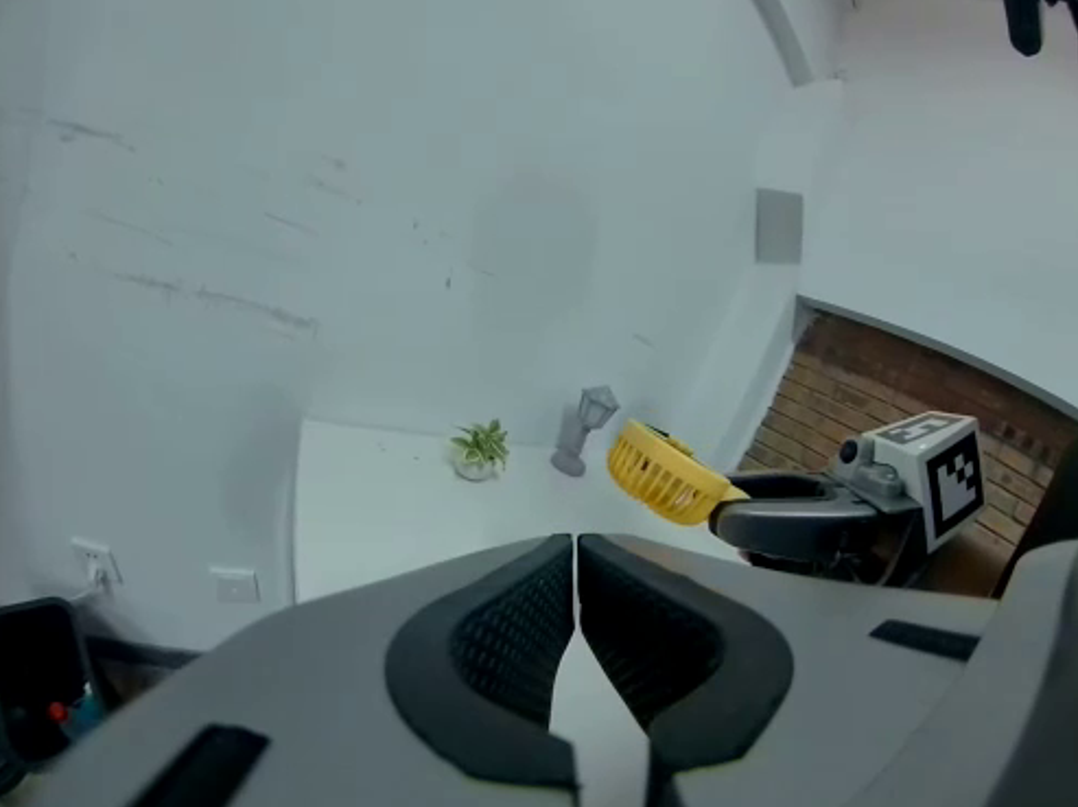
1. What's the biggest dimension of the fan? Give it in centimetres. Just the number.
7.4
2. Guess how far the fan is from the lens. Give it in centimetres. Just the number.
18.3
